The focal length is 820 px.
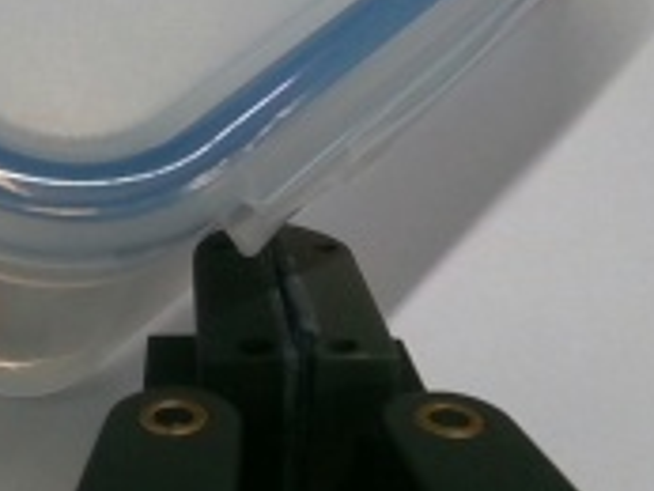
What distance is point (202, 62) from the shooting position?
15.6cm

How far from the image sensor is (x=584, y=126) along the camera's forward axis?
188 millimetres

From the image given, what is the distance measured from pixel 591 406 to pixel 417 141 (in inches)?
2.34

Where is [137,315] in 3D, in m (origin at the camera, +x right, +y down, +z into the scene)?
(-0.027, 0.010, 0.115)

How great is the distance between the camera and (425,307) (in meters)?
0.151

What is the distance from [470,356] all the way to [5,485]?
82mm

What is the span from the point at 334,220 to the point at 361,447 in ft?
0.235

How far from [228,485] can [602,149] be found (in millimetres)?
142

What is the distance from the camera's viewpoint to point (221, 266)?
104mm

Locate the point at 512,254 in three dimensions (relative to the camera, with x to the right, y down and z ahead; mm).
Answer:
(35, 2, 164)

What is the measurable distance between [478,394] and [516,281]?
0.026m

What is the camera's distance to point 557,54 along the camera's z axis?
19.5 centimetres

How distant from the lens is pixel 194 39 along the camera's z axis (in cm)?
15.8

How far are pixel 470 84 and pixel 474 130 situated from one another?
12 mm

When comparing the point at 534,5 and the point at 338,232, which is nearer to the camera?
the point at 338,232

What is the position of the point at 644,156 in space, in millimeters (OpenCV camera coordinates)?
(68, -19, 191)

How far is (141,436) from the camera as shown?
7.3cm

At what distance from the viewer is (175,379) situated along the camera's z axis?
0.091 metres

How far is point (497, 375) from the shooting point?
150 mm

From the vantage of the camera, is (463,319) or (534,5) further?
(534,5)
